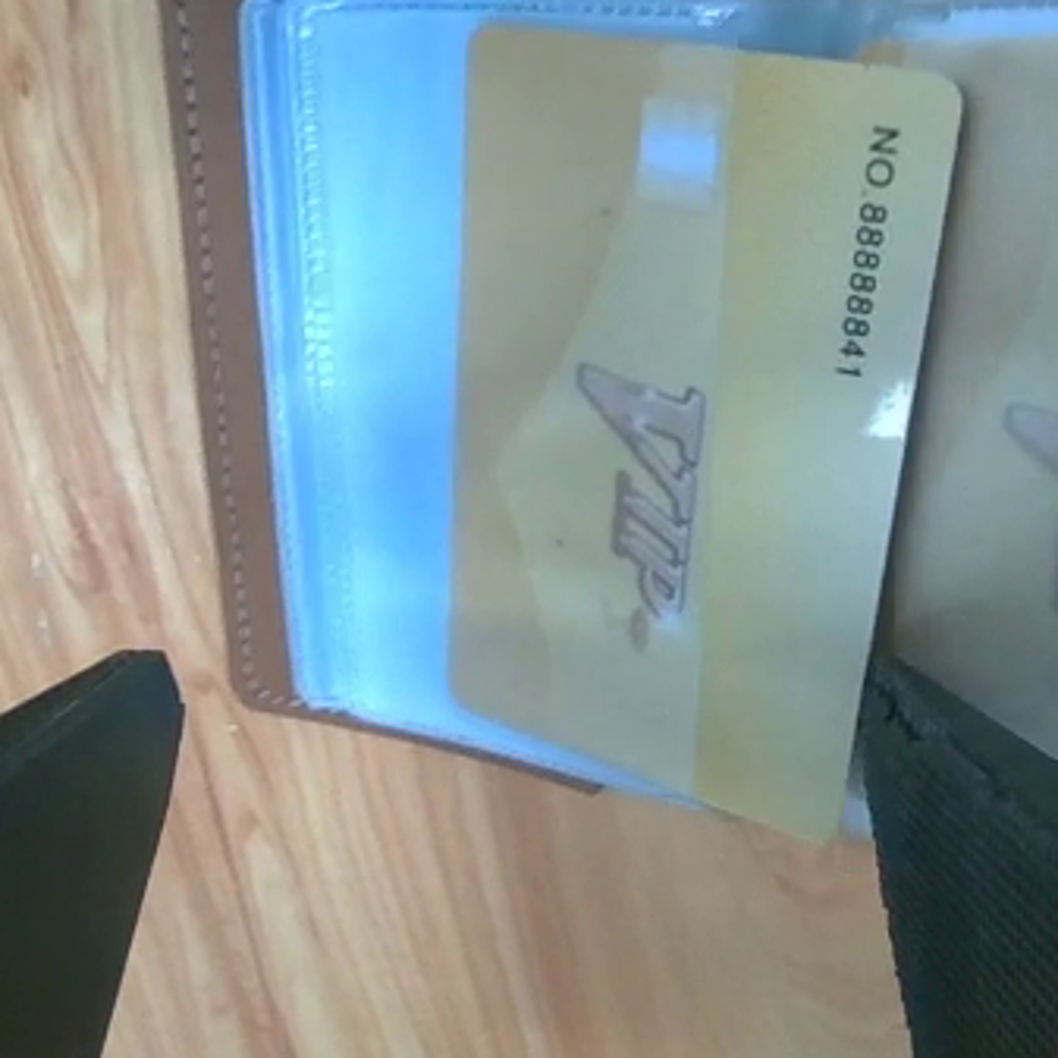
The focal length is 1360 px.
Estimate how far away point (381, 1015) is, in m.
0.219
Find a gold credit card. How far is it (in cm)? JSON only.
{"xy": [701, 183], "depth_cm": 13.6}
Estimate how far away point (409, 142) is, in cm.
14.7
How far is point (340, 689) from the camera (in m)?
0.180
